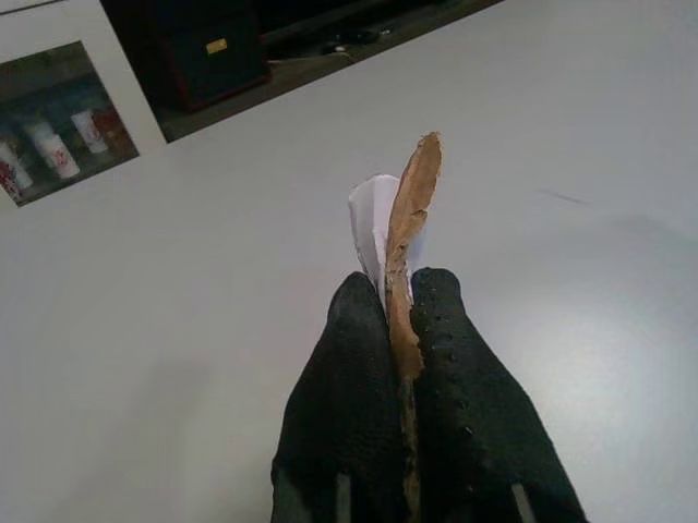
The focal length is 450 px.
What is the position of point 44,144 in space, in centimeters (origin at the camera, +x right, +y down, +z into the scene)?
(-60.1, -22.5, 85.6)

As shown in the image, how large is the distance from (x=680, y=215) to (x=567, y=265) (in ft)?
0.266

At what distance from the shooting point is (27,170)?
0.860 meters

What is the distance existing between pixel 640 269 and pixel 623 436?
101 mm

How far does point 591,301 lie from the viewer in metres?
0.215

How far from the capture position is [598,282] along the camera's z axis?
0.224 m

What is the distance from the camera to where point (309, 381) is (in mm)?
66

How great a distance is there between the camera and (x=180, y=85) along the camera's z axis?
95.4 centimetres

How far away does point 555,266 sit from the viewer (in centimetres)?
23.8

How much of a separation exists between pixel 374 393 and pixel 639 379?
16.5 cm

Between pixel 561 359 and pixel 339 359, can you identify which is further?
pixel 561 359

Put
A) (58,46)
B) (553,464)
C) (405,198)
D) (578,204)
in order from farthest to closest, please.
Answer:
(58,46)
(578,204)
(405,198)
(553,464)

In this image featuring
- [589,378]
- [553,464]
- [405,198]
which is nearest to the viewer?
[553,464]

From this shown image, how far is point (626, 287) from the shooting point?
0.218 meters

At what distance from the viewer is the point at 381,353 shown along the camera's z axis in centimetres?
6.8

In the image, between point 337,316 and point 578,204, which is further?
point 578,204

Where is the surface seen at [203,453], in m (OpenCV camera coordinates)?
(-0.064, 0.084, 0.189)

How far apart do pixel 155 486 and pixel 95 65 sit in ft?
2.916

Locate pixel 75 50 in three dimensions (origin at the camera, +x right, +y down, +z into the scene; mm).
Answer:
(-510, -386, 809)

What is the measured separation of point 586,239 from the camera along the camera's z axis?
252 millimetres

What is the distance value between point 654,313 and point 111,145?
1.006m

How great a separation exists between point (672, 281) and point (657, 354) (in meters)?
0.051

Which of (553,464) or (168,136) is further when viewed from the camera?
(168,136)
